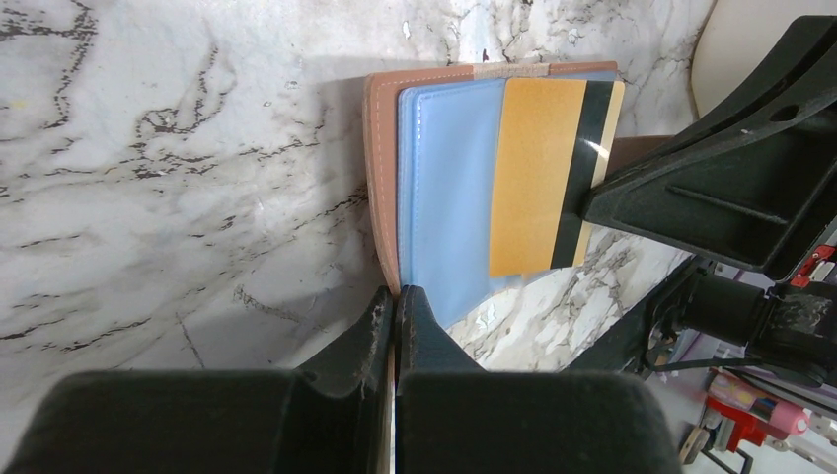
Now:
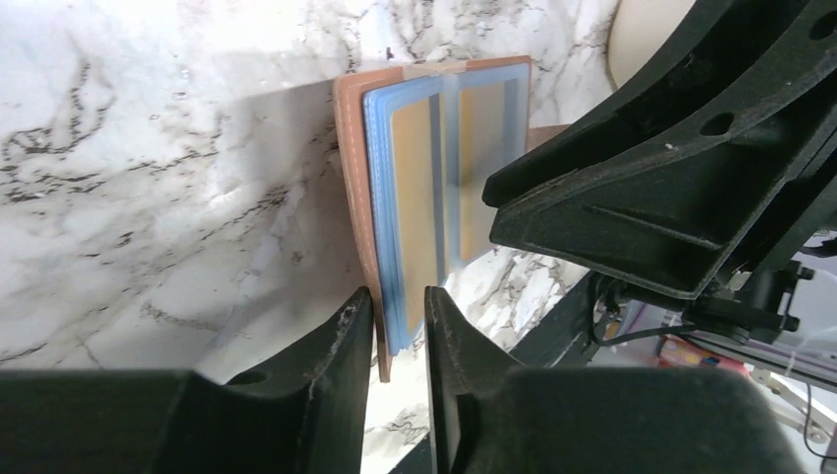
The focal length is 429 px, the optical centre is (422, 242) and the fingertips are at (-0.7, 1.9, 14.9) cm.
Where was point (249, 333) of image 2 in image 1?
[326, 327]
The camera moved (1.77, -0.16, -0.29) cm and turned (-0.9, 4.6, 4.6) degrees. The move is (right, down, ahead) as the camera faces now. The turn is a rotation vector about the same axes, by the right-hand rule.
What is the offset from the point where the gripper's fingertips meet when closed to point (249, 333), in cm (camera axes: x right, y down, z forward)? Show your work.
Match in image 1: (326, 327)
Lens distortion: small
With the camera's turn undone = (326, 327) rotated by (0.9, -4.6, -4.6) degrees = (297, 331)
Parallax in x = 297 - 249 = 48 px
Pixels from centre = 297 - 422 = -125 px
Depth = (focal length · move right - pixels from centre · move ahead) / parallax = (429 · 1.77 - (-125) · (-0.29)) / 48 = (759.33 - 36.25) / 48 = 723.08 / 48 = 15.1 cm
Right of the camera = (x - centre x) · depth / focal length = (249 - 422) · 15.1 / 429 = -6.1 cm
Down from the camera = (y - centre y) · depth / focal length = (333 - 242) · 15.1 / 429 = 3.2 cm
Offset = (right, down, depth) - fingertips = (-6.1, 3.2, 15.1) - (-0.7, 1.9, 14.9) = (-5.4, 1.3, 0.2) cm
Would closing now pinch that exact spot? no
